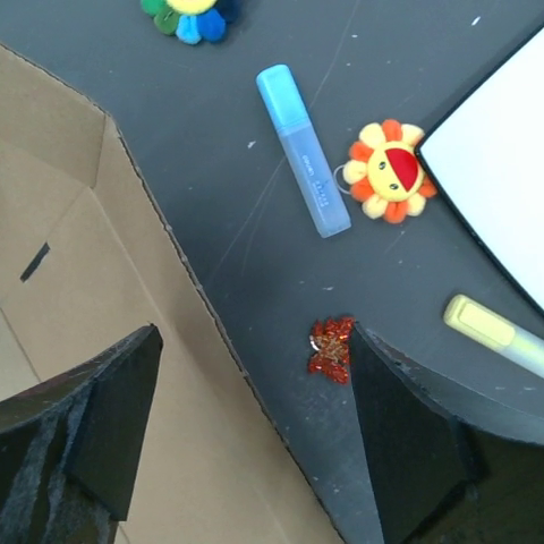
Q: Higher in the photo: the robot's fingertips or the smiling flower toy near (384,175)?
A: The smiling flower toy near (384,175).
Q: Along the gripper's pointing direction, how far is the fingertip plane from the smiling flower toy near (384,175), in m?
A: 0.157 metres.
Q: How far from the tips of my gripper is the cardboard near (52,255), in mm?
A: 117 millimetres.
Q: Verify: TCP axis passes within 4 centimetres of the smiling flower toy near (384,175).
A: No.
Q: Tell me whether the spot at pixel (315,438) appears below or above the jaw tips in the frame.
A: Below.
